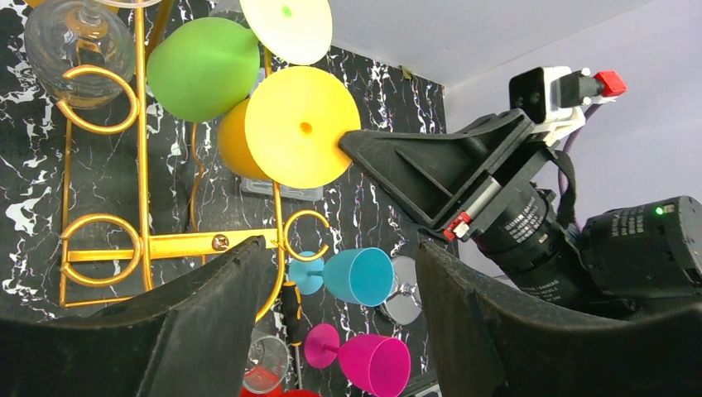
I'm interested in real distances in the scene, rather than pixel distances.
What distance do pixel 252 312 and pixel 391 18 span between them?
68.9 centimetres

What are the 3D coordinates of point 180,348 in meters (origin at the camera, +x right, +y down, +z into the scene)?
(-0.034, 0.031, 0.074)

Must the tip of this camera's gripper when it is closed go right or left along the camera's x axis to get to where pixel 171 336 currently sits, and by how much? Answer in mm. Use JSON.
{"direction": "left", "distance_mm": 32}

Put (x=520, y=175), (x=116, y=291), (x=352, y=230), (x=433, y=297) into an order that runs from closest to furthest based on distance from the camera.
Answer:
(x=433, y=297) → (x=520, y=175) → (x=116, y=291) → (x=352, y=230)

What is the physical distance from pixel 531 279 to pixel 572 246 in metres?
0.035

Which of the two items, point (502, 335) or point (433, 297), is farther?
point (433, 297)

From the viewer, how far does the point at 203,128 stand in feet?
1.781

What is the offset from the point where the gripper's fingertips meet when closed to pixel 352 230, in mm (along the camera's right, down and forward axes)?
(17, 38, 554)

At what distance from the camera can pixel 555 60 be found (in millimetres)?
779

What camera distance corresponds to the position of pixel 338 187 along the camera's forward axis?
0.696 metres

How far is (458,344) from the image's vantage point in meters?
0.094

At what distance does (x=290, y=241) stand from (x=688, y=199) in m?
0.508

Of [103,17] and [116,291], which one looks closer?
[103,17]

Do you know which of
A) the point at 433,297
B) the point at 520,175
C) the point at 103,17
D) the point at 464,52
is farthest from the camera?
the point at 464,52

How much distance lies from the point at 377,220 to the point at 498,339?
68.3 centimetres

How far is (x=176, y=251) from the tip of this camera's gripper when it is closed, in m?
0.097

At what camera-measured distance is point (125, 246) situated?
1.503 feet

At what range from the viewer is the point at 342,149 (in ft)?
0.768

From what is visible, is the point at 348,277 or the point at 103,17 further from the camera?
the point at 348,277

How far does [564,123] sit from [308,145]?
0.588 ft

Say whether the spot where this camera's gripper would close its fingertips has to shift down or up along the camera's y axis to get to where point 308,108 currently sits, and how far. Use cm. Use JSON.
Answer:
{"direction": "up", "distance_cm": 7.7}

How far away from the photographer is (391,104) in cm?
82.7

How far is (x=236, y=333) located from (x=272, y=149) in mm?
132

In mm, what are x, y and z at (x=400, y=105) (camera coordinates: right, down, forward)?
(132, -229, 847)

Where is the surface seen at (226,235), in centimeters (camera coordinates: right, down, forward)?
(-6.9, 1.9, 20.8)

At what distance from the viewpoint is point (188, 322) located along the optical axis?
0.077 m

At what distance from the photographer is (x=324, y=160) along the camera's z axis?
232mm
